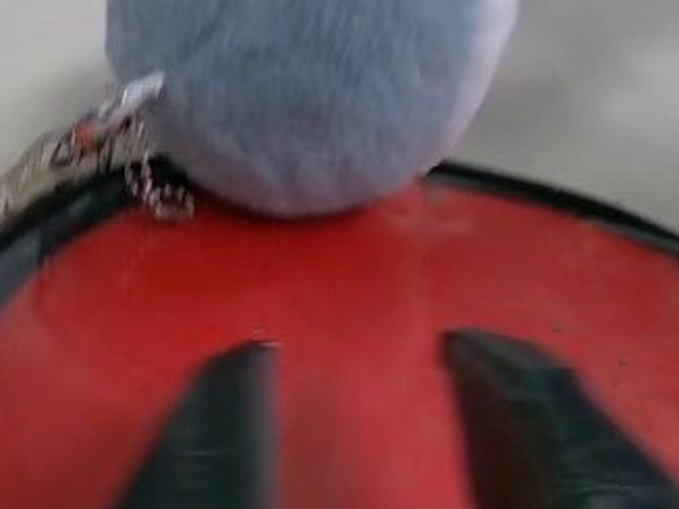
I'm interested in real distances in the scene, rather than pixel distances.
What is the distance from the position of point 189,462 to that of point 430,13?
94 mm

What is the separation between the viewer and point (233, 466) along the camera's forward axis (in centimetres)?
6.9

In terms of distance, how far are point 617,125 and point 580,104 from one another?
1.3cm

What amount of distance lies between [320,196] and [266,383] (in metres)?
0.044

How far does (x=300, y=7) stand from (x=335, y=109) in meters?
0.018

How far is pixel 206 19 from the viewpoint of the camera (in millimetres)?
137

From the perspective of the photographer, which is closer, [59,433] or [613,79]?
[59,433]

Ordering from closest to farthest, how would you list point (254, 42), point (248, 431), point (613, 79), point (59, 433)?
1. point (248, 431)
2. point (59, 433)
3. point (254, 42)
4. point (613, 79)

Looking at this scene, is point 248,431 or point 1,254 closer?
point 248,431

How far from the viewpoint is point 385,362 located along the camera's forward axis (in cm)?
12.3

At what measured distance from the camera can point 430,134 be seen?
0.500 ft

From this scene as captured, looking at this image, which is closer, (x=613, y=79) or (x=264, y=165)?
(x=264, y=165)

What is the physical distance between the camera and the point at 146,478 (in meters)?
0.067

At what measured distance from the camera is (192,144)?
0.485ft

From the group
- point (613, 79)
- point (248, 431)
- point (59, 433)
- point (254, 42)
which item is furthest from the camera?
point (613, 79)

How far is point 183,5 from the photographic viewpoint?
0.449 feet

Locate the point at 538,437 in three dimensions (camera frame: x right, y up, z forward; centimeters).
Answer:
(1.7, -1.6, 7.1)

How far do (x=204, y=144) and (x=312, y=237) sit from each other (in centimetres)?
3.1

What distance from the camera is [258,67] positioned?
5.45 inches

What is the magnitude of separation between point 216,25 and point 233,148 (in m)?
0.022

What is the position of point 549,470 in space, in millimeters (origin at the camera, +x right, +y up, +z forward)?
(17, -18, 68)

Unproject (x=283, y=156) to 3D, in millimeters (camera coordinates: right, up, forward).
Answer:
(-10, 18, 148)

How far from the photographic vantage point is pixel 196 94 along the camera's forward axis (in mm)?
142
